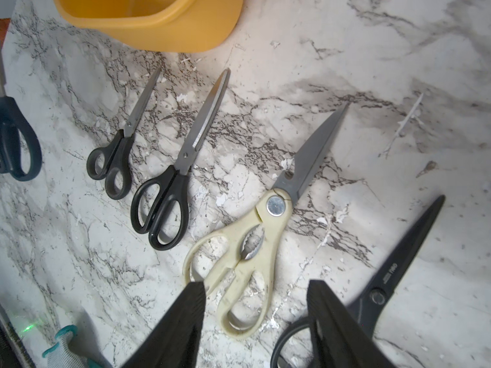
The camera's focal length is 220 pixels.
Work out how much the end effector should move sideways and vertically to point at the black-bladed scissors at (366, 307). 7.9 cm right, then 5.5 cm down.
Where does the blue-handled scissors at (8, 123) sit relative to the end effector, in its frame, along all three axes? 19.1 cm left, then 4.3 cm up, then 10.7 cm forward.
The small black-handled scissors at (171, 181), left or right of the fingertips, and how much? 7.2 cm left.
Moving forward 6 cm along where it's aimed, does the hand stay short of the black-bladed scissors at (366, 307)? No.
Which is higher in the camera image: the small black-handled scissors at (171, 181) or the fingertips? The small black-handled scissors at (171, 181).
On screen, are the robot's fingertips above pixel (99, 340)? Yes.
